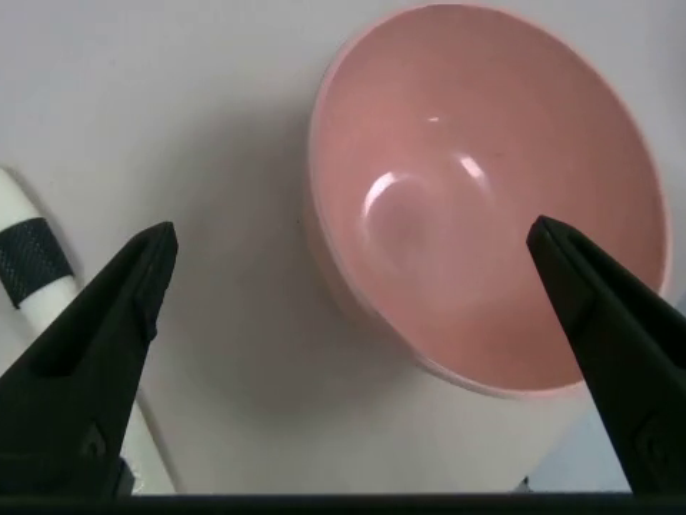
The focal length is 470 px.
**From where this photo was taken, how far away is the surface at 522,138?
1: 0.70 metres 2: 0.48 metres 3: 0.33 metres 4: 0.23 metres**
4: 0.23 metres

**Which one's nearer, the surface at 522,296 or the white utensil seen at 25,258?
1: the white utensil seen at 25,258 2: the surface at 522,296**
1: the white utensil seen at 25,258

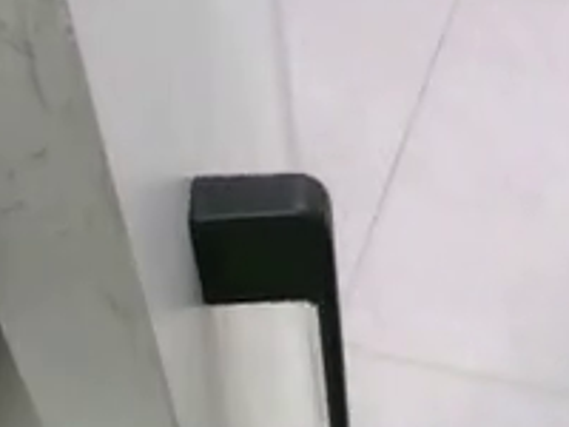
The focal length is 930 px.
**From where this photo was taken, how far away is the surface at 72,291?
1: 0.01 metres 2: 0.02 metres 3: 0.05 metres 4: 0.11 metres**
4: 0.11 metres

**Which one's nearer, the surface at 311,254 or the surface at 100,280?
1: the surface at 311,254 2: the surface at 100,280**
2: the surface at 100,280

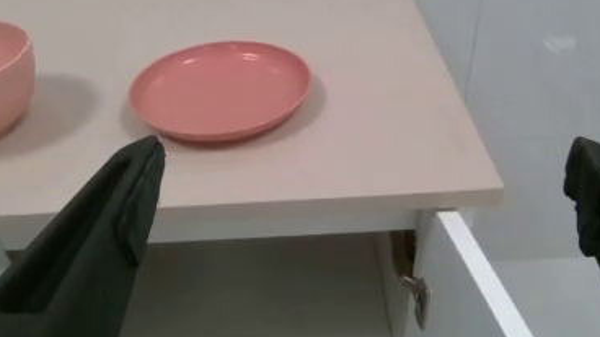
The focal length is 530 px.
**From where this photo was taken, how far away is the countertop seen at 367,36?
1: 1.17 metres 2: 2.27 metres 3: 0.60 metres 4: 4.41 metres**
3: 0.60 metres

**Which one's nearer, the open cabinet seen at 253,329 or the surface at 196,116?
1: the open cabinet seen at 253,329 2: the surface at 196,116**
2: the surface at 196,116

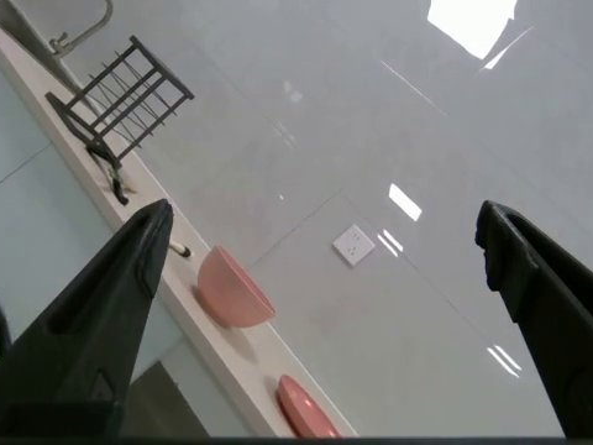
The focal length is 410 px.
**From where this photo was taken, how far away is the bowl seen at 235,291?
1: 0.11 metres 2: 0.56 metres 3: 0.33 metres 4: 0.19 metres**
2: 0.56 metres

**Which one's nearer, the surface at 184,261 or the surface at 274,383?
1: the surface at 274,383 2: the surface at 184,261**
1: the surface at 274,383

